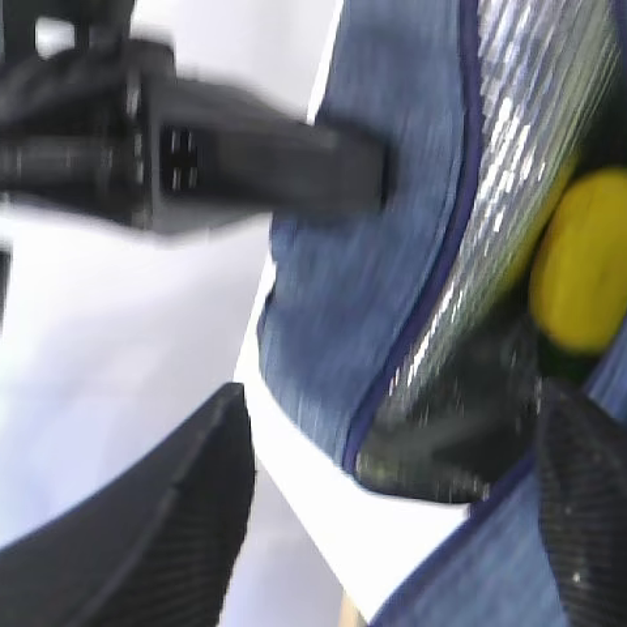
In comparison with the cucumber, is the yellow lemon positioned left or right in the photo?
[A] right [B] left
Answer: [A] right
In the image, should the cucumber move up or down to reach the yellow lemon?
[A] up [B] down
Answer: [A] up
